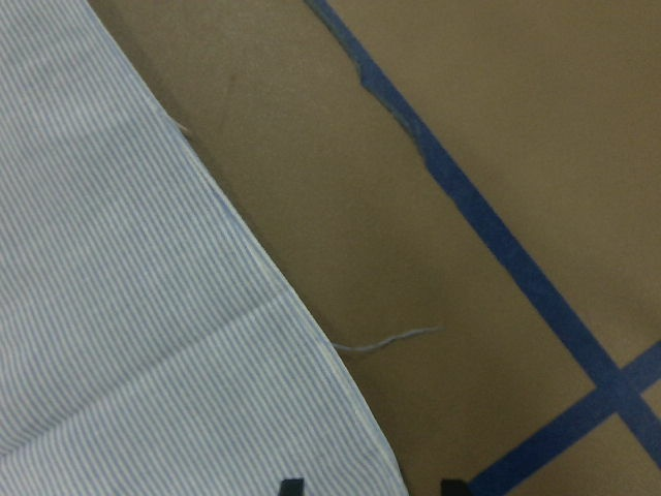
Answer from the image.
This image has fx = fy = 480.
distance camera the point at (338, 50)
~0.19m
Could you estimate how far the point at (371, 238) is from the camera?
~0.18m
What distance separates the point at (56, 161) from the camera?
~0.19m
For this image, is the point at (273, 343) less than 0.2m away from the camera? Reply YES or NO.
YES
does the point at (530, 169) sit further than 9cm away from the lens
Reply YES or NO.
YES
